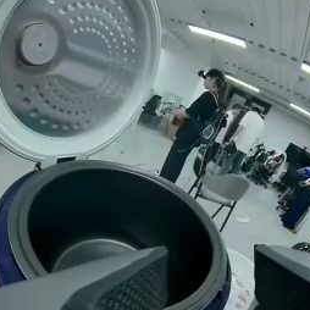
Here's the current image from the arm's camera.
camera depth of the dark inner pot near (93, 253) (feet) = 0.9
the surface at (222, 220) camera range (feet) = 7.6
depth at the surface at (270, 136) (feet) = 14.2
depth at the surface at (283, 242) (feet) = 7.6
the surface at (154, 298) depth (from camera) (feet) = 0.3
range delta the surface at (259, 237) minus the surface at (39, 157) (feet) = 6.7
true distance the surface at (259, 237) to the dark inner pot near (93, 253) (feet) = 9.0
